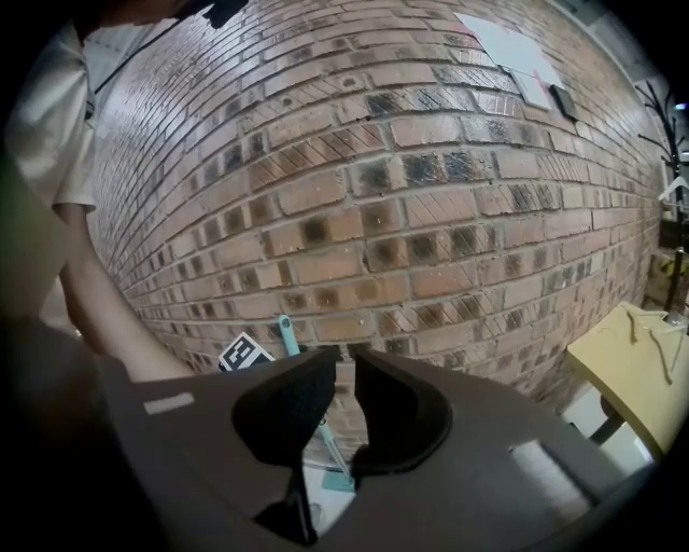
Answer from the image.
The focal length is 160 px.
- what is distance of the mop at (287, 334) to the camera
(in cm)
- About 29.8 cm from the camera.
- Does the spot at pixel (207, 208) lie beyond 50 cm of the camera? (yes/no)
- No
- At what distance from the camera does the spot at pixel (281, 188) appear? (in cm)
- 24.3 cm or so.
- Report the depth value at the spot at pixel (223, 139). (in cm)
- It's 23.0 cm away.
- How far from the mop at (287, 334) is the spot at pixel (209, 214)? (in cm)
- Best guess: 30.2 cm.
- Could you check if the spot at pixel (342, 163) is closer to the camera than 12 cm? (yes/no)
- No
